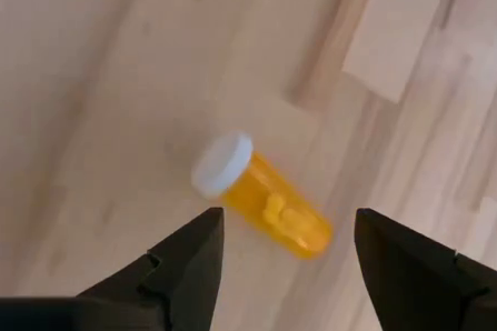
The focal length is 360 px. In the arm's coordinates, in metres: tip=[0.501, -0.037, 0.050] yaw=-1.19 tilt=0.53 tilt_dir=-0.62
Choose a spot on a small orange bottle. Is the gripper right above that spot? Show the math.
Small orange bottle: at (236, 179)
Going straight down, the gripper lands at: (245, 200)
Gap right in the picture ≈ -0.007 m
Gap up in the picture ≈ 0.010 m
Picture right, in the arm's axes = (cos(yaw), sin(yaw)) = (cos(-1.19), sin(-1.19)) = (0.372, -0.928)
Picture up, in the arm's axes = (-sin(yaw), cos(yaw)) = (0.928, 0.372)
Move = gap right × picture right + gap up × picture up = -0.007 × (0.372, -0.928) + 0.010 × (0.928, 0.372) = (0.007, 0.010) m
Target = tip + move = (0.501, -0.037) + (0.007, 0.010) = (0.508, -0.027) m
Length of the move = √(0.007² + 0.010²) = 0.012 m
Lined up (within 0.02 m)? 0.012 < 0.02, so yes
